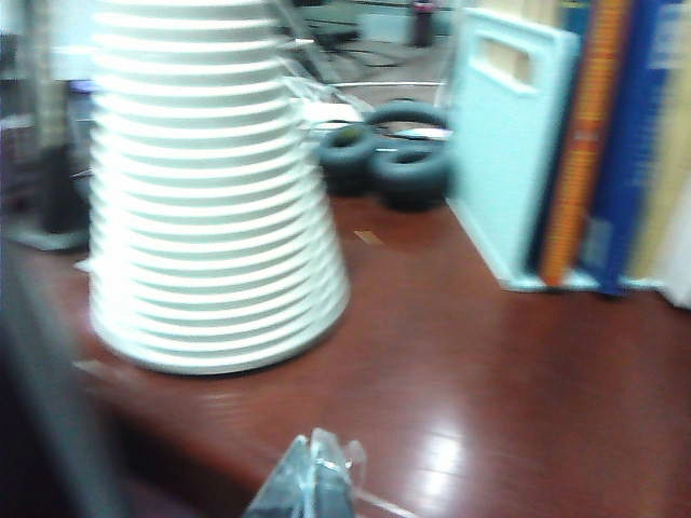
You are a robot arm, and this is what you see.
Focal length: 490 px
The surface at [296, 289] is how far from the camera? 299 millimeters
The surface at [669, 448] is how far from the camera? 253 millimeters
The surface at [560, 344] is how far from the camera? 322 millimeters
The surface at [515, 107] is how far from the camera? 359 millimeters
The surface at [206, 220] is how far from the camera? 259 millimeters
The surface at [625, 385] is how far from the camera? 291 millimeters
